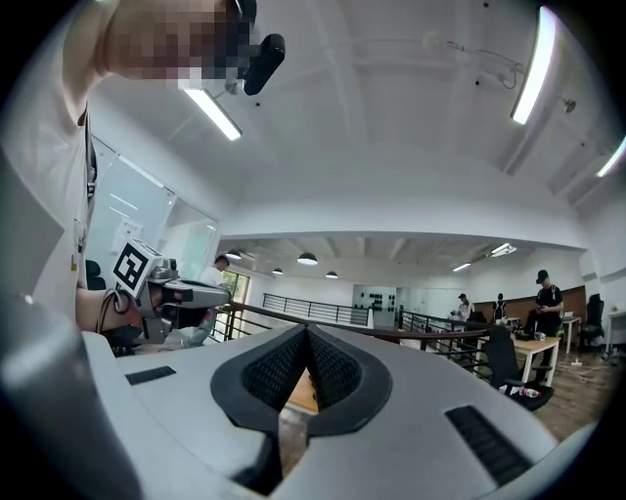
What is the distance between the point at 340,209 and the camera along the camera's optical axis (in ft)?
6.870

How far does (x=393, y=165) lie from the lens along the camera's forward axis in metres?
2.051

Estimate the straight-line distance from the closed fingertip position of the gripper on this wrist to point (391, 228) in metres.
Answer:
1.975

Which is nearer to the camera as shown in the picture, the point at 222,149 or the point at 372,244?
the point at 222,149

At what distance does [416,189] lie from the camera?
180.1 centimetres

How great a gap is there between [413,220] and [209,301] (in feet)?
7.059

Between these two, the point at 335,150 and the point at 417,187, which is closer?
the point at 417,187

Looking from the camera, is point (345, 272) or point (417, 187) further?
point (345, 272)

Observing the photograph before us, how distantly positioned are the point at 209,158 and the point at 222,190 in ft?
2.454

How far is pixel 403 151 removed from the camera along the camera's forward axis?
207.6 cm

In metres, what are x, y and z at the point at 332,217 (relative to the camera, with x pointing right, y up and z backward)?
(0.291, 0.469, -2.100)

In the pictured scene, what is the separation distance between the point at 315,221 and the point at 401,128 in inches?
82.28

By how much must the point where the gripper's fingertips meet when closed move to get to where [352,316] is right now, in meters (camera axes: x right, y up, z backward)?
(2.078, -3.381, -6.908)

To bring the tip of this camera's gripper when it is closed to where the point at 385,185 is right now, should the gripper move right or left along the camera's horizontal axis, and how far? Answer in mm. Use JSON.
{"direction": "right", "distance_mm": 1118}

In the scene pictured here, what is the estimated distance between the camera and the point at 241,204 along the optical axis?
9.679 feet

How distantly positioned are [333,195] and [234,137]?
62.82 inches

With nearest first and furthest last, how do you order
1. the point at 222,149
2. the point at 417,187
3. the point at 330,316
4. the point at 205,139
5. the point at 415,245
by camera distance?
the point at 417,187
the point at 205,139
the point at 222,149
the point at 415,245
the point at 330,316

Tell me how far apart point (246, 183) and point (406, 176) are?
327.4 cm

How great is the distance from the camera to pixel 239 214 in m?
2.857

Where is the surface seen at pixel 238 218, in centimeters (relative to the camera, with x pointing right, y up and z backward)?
(-151.1, 64.5, -281.8)

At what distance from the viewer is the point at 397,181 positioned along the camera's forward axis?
1942 millimetres

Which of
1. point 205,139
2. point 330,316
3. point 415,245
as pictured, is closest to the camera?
point 205,139

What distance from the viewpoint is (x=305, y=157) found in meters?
2.702

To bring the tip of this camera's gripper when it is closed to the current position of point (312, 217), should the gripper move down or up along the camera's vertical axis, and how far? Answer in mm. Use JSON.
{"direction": "up", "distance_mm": 546}

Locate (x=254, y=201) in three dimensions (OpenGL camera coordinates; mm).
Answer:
(-1160, 977, -2819)

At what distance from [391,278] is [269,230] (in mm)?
6695

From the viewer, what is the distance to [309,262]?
156.77 inches
